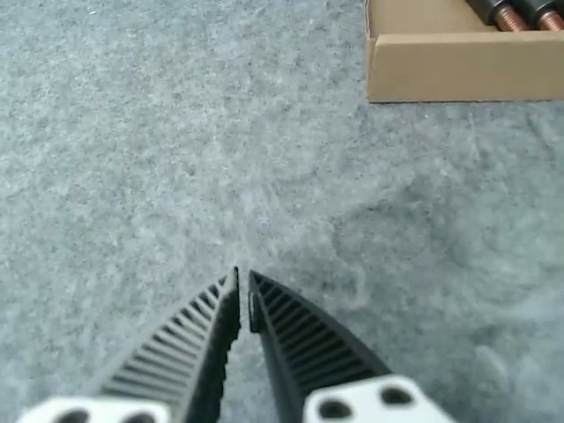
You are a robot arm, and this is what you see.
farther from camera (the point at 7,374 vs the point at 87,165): point at 87,165
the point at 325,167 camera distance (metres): 0.195
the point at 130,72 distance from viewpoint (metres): 0.244
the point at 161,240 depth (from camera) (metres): 0.191
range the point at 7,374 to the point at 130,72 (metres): 0.174
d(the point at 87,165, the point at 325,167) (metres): 0.129
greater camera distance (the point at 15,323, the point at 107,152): point at 107,152
